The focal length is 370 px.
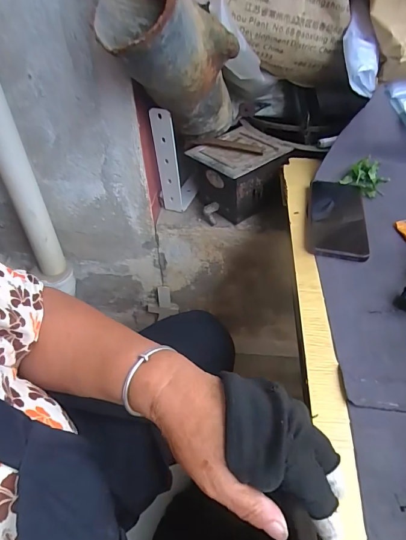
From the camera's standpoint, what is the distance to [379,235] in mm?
495

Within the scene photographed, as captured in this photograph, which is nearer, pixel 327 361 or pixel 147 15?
pixel 327 361

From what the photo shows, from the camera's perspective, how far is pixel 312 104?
72.1 cm

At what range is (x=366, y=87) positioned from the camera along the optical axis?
581 millimetres

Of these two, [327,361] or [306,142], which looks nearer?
[327,361]

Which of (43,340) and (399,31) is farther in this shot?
(399,31)

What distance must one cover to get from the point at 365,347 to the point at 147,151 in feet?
1.53

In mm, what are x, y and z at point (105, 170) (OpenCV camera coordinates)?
(-163, -166, 611)

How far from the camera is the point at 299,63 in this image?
24.04 inches

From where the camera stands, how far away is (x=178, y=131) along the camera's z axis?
2.110 feet

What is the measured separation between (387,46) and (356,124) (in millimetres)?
111

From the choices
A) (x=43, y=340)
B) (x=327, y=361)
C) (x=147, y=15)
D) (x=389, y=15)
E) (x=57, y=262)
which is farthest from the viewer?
(x=57, y=262)

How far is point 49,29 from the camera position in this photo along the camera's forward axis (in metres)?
0.47

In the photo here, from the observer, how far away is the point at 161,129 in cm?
58.4

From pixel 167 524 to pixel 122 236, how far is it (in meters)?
0.52

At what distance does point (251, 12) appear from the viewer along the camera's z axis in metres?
0.54

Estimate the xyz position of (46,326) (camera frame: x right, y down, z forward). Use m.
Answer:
(-0.136, 0.050, 0.319)

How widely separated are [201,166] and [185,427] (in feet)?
1.85

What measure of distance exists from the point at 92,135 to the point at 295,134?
1.155 ft

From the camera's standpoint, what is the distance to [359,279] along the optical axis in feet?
1.45

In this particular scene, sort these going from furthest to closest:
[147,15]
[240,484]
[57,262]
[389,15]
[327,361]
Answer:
[57,262] > [389,15] > [147,15] > [327,361] > [240,484]

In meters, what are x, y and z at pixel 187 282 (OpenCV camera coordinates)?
(-0.033, 0.027, 0.778)

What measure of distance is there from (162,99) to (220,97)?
0.12m
